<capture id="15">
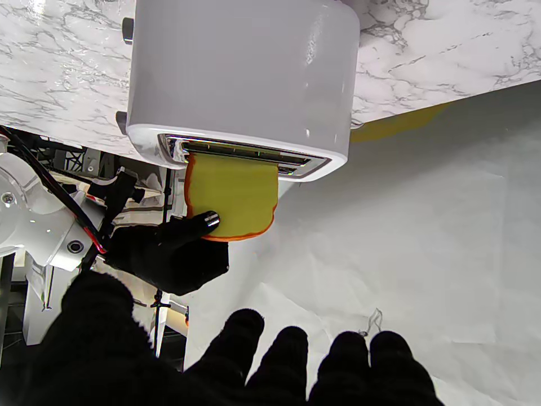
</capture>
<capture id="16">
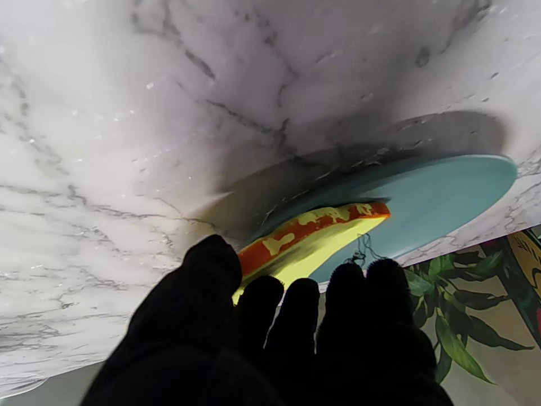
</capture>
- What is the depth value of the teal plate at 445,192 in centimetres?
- about 17.8 cm
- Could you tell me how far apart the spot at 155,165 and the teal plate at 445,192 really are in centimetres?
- about 15.7 cm
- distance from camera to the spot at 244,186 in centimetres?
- about 13.8 cm
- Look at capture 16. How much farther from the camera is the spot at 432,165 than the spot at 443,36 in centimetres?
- about 3.8 cm
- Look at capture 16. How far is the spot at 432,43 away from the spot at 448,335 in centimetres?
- about 64.7 cm
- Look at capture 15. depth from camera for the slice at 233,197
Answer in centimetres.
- about 34.2 cm
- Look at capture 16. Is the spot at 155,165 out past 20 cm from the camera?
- no
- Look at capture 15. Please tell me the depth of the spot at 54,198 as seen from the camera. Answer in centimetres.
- about 27.5 cm
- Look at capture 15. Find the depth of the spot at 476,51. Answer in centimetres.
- about 38.6 cm
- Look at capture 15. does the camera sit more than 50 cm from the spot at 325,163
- no
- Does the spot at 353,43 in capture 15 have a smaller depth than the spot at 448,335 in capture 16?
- yes
